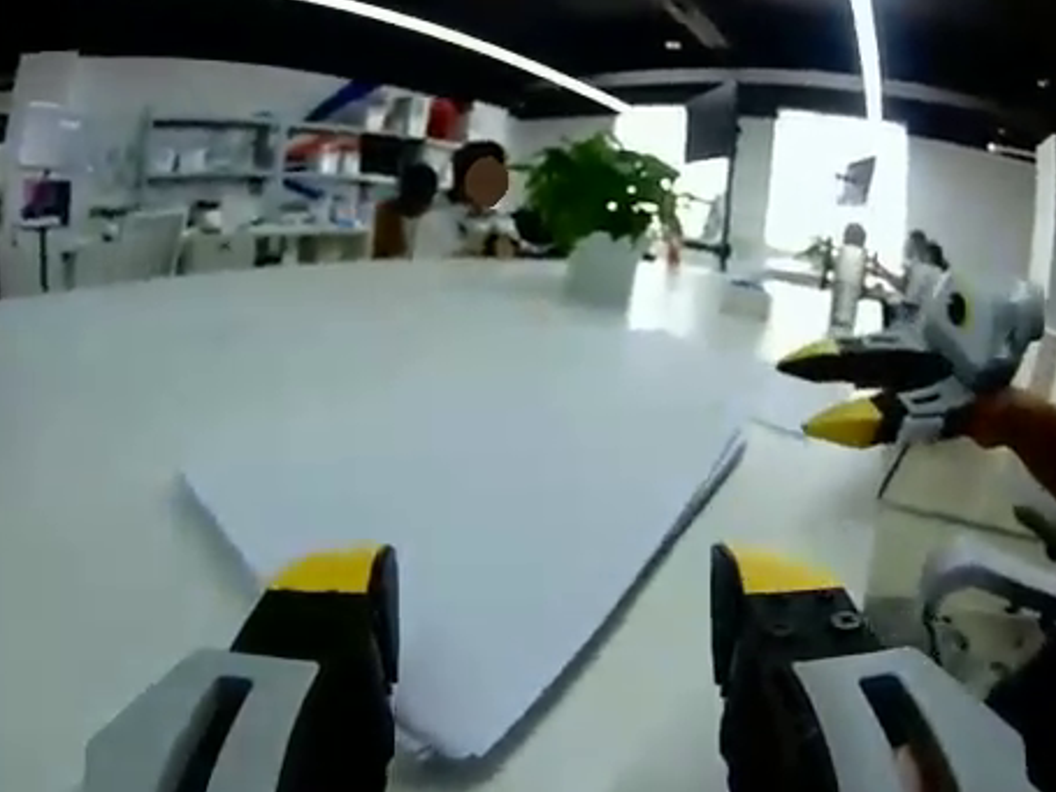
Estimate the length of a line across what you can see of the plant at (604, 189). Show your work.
True size ≈ 29.1 cm
Edge pixels: (528, 202), (676, 177)
Size in the image = sqrt((676 - 528)^2 + (202 - 177)^2) = 150 px
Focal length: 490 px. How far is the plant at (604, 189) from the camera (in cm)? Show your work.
Depth = focal length * true size / size in the image = 490 * 29.1 / 150 = 95.1 cm
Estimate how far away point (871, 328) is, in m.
0.97
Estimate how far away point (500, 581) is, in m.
0.17
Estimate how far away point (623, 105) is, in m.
5.74
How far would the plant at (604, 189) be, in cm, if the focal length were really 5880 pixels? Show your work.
Depth = focal length * true size / size in the image = 5880 * 29.1 / 150 = 1140.7 cm
